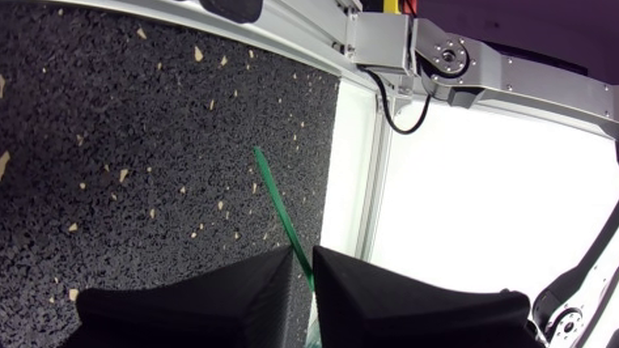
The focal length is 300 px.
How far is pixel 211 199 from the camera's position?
171 mm

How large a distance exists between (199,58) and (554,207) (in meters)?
0.81

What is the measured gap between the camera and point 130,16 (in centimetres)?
9.3

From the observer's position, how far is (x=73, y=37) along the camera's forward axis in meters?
0.07

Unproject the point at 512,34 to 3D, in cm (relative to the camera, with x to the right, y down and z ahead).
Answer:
(189.7, -130.1, 207.9)

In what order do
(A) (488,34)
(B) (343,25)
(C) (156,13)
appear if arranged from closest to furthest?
(C) (156,13) < (B) (343,25) < (A) (488,34)

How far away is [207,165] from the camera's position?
0.16 metres

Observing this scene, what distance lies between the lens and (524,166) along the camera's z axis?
1.931 ft

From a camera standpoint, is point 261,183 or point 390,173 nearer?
point 261,183

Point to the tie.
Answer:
[274,189]

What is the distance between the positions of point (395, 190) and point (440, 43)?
513 millimetres

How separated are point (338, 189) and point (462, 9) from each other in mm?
2720

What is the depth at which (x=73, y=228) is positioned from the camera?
0.290ft

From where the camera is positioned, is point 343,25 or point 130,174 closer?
point 130,174

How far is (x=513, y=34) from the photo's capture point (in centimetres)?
207.4

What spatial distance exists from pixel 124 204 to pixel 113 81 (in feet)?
0.17

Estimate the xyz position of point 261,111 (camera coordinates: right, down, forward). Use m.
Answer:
(-0.034, -0.043, 0.203)

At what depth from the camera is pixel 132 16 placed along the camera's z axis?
0.09m
